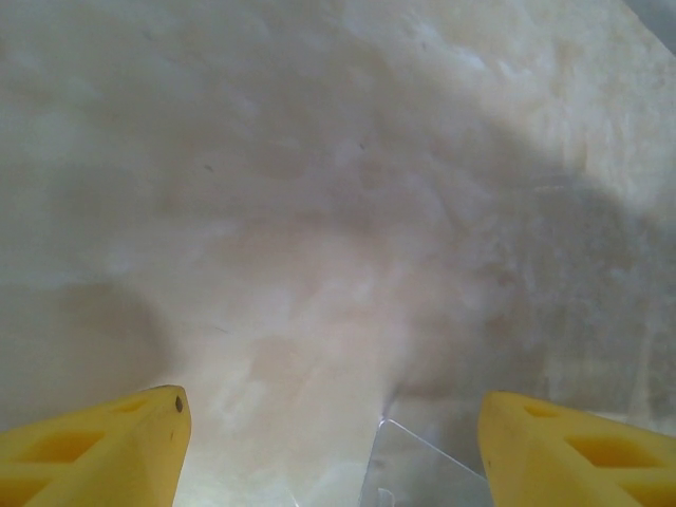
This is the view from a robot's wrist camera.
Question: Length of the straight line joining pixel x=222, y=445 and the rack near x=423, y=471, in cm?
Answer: 8.2

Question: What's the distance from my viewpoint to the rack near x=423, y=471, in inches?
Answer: 6.1

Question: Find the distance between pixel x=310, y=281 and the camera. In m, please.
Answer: 0.120

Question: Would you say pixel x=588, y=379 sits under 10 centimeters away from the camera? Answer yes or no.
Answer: no

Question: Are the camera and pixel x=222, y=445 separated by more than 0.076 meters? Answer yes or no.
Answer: yes

